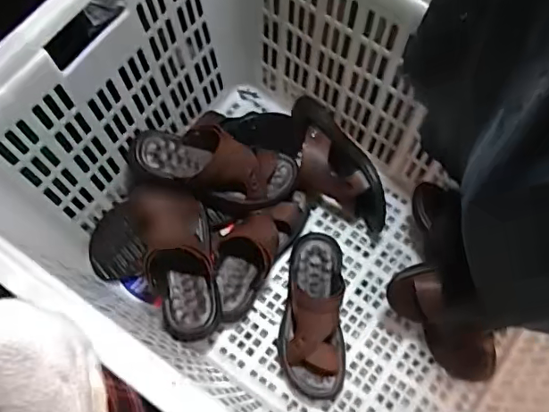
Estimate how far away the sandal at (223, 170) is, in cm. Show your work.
Endpoints: (134, 136), (292, 195)
Actual size ≈ 28.5 cm
Apparent size = √((292 − 134)² + (195 − 136)²) = 169 px
Focal length ≈ 530 px
Distance from the camera = focal length × actual size ÷ apparent size = 530 × 28.5 ÷ 169 = 89.4 cm
